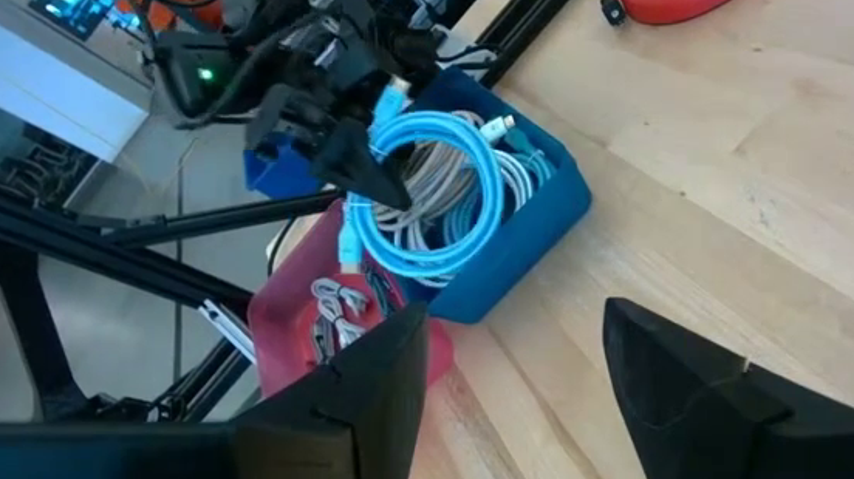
Are my fingertips within 15 cm of the blue bin at pixel (534,229)? Answer yes or no.
No.
